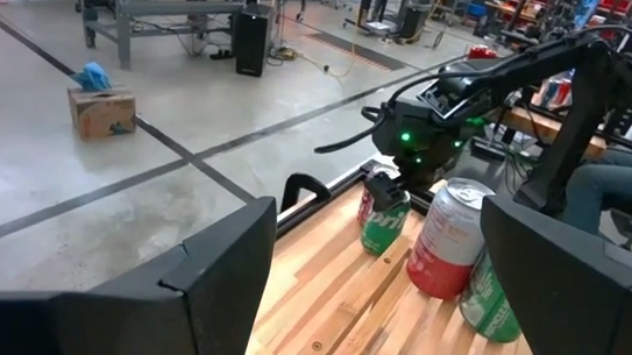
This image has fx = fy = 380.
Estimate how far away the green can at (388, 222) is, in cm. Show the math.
True size ≈ 5.9 cm
Endpoints: (370, 213), (400, 228)
Size in pixels = √((400 − 370)² + (228 − 213)²) = 34 px
Distance = focal length × true size / size in pixels = 380 × 5.9 / 34 = 65.9 cm
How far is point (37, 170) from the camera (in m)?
1.923
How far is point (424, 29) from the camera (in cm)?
598.7
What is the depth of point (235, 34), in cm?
360.8
